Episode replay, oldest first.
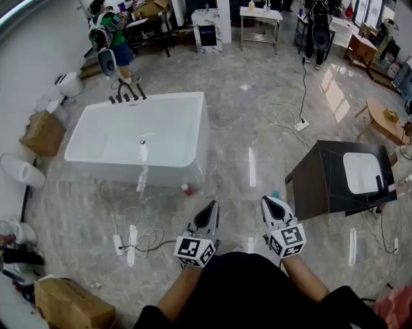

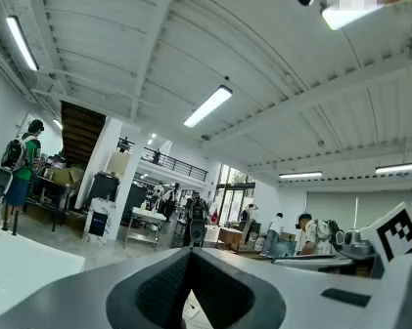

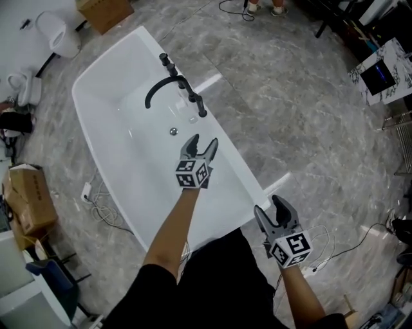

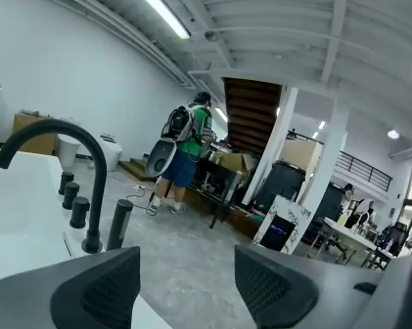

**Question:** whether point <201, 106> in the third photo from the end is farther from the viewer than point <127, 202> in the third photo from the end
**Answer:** Nope

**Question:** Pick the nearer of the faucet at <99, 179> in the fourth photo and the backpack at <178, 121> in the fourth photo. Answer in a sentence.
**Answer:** The faucet at <99, 179> in the fourth photo and the backpack at <178, 121> in the fourth photo differ in depth, and the closer of them is the faucet.

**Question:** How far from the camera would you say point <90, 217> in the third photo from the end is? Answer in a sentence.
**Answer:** From where the picture was taken, point <90, 217> in the third photo from the end is about 2.03 m away.

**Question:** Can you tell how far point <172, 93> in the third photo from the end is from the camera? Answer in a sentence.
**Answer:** The photo places point <172, 93> in the third photo from the end at a depth of 2.40 m.

